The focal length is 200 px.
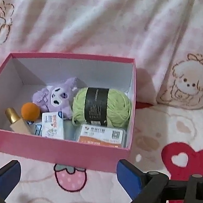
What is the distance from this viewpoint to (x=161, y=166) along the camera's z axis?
1.209ft

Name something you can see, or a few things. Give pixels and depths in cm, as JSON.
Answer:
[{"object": "bear-print blanket", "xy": [190, 131], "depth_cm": 42.5}, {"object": "pink box", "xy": [54, 150], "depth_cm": 32.0}, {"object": "small white carton", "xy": [53, 129], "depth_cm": 38.0}, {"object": "gold-capped bottle", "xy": [17, 122], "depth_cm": 37.7}, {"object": "green yarn ball", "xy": [101, 106], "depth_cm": 37.9}, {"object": "pink-white pillow", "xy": [110, 1], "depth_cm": 38.1}]

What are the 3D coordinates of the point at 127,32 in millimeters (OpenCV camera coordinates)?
(60, -151, 419)

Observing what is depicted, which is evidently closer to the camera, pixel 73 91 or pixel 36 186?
pixel 36 186

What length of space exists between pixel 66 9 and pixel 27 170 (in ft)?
1.15

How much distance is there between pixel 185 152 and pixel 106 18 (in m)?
0.33

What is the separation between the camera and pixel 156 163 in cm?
37.5

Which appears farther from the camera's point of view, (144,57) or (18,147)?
(144,57)

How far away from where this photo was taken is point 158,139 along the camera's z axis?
1.353 feet

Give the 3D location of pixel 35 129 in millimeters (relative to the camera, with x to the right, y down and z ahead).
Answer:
(-137, 58, 397)

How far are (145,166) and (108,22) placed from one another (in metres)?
0.31

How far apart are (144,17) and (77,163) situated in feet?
1.06

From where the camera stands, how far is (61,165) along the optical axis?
372 mm

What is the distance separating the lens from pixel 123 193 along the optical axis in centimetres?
33.5

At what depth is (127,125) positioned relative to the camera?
0.40 metres

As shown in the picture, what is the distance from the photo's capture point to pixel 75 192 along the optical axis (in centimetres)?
33.4

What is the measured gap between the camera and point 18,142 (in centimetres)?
32.3

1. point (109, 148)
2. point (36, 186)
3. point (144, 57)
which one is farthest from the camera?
point (144, 57)
